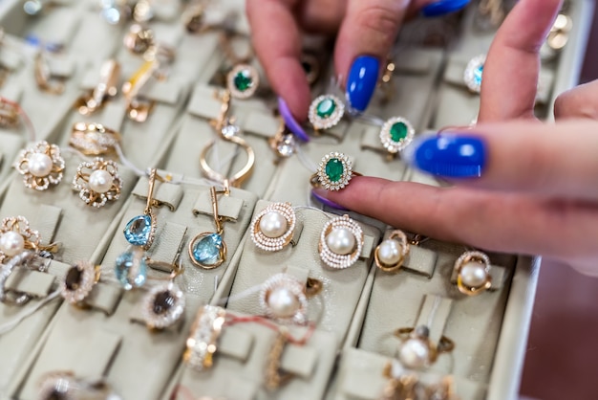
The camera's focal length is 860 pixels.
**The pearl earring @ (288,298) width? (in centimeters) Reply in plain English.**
Side to side, the width of the pearl earring @ (288,298) is about 1.5 cm.

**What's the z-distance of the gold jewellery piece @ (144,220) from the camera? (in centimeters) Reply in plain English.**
Relative to the camera, the gold jewellery piece @ (144,220) sits at a depth of 27.5 cm.

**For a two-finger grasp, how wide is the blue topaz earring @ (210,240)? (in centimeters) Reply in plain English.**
The real width of the blue topaz earring @ (210,240) is roughly 1.0 cm.

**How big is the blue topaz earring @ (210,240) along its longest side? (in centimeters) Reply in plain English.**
The estimated length of the blue topaz earring @ (210,240) is 2.7 cm.

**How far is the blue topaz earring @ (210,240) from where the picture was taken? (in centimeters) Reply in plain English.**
From the look of it, the blue topaz earring @ (210,240) is 27.3 cm from the camera.

